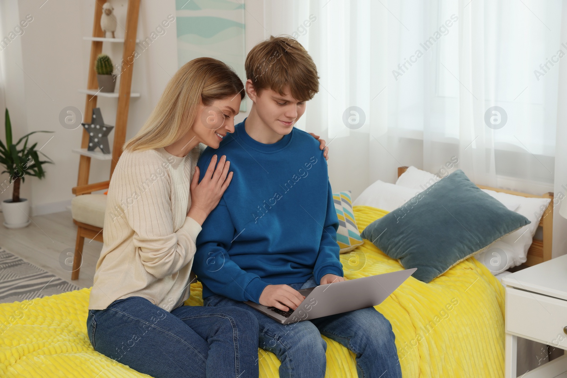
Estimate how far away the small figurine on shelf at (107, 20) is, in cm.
372.5
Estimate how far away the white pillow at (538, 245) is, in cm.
179.4
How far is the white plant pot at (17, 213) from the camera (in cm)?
384.0
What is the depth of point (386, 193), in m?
2.109
